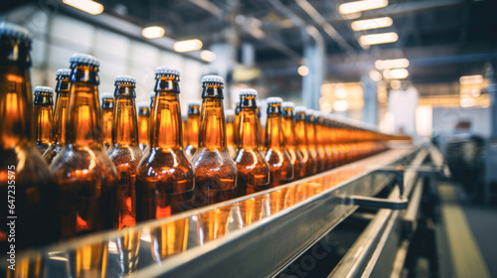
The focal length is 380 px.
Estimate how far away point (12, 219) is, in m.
0.317
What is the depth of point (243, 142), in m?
0.598
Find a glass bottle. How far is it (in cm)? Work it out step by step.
Position in the image: (213, 148)
Endpoints: (211, 75), (215, 203)
Apparent size = sqrt((215 - 211)^2 + (203 - 75)^2) = 128 px
Physical size ≈ 16.8 cm
Depth = focal length * physical size / apparent size = 380 * 16.8 / 128 = 49.9 cm
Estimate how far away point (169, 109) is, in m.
0.478
